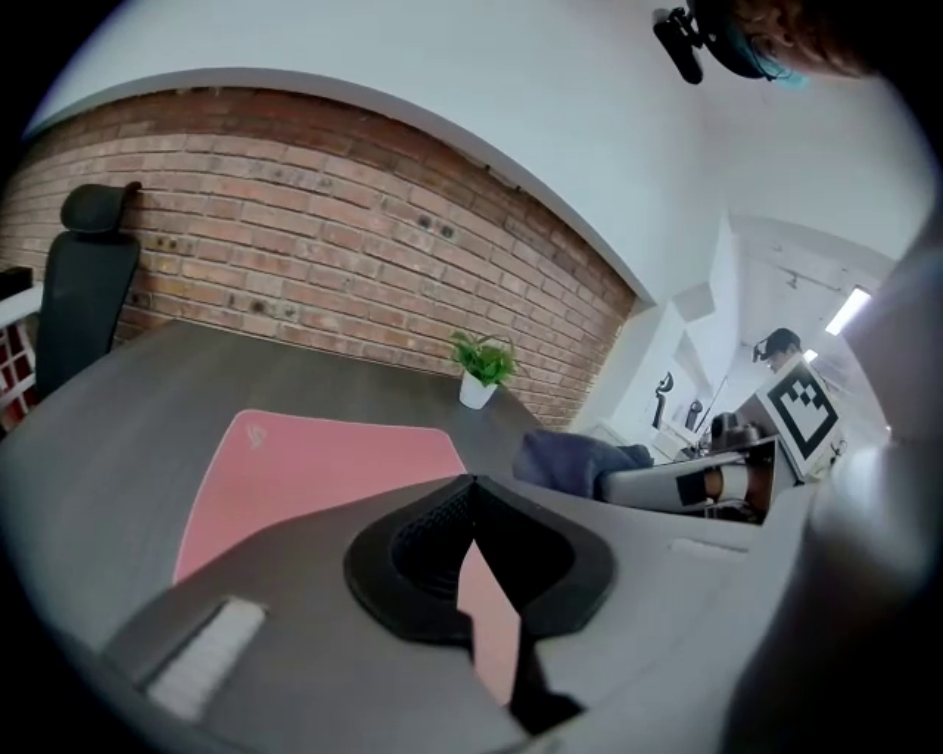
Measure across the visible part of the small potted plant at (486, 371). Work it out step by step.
Actual size ≈ 13.0 cm
Opposite edges: (464, 371), (512, 371)
Apparent size = 512 - 464 = 48 px
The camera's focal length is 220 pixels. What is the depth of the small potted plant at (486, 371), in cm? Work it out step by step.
Distance = focal length × actual size / apparent size = 220 × 13.0 / 48 = 59.6 cm
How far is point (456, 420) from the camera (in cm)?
54.5
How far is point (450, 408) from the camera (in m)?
0.587
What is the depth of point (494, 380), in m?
0.601
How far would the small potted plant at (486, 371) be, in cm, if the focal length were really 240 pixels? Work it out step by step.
Distance = focal length × actual size / apparent size = 240 × 13.0 / 48 = 65.0 cm
